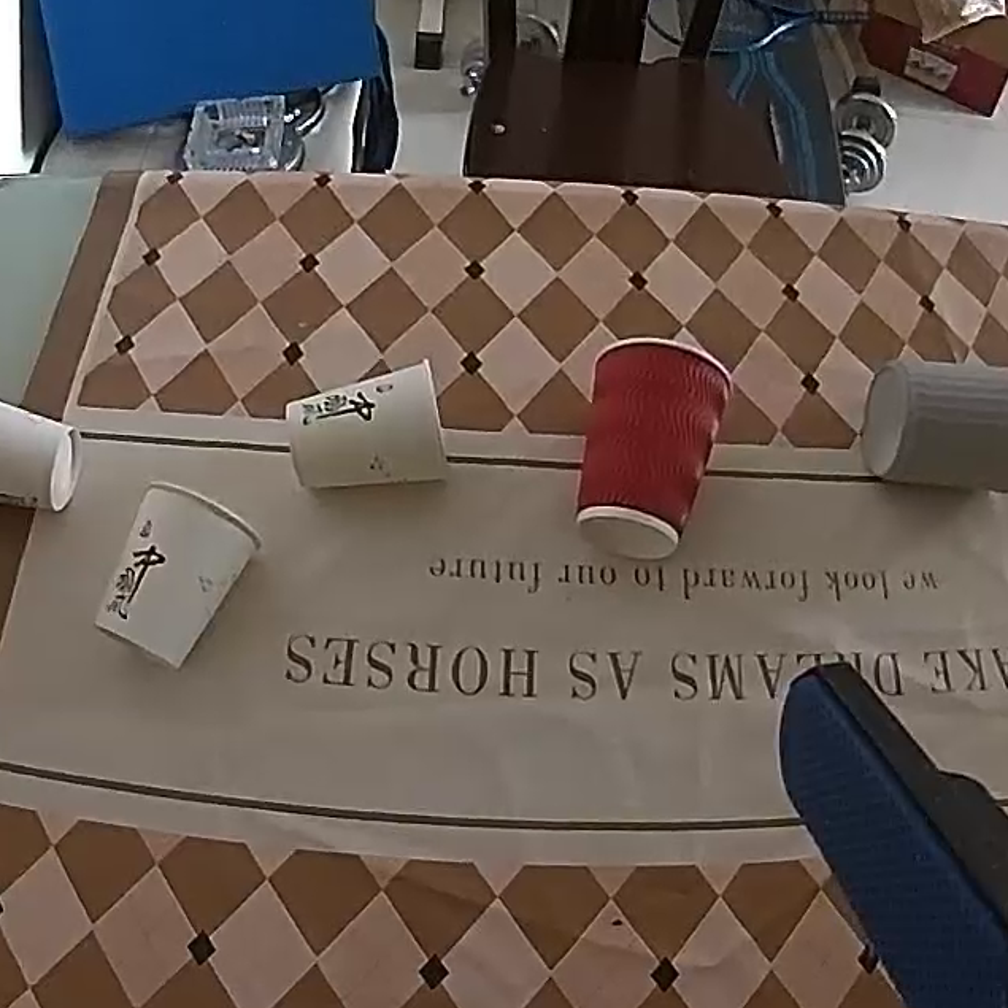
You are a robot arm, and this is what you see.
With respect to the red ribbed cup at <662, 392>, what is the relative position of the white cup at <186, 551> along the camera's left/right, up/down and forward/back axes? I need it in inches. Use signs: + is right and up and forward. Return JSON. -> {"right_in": -10.7, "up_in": -3.4, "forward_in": -1.2}
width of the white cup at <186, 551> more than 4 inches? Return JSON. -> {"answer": false}
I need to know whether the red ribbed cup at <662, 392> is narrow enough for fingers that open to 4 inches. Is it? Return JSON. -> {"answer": true}
